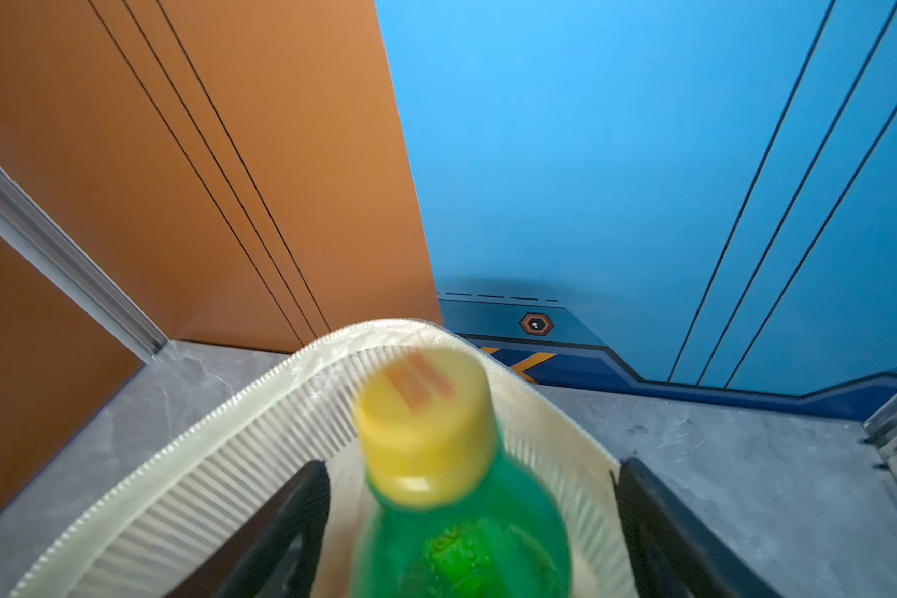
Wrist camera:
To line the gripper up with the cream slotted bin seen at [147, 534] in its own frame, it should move 18 centimetres left and 12 centimetres down.
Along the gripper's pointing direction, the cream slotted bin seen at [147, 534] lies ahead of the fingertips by 5 centimetres.
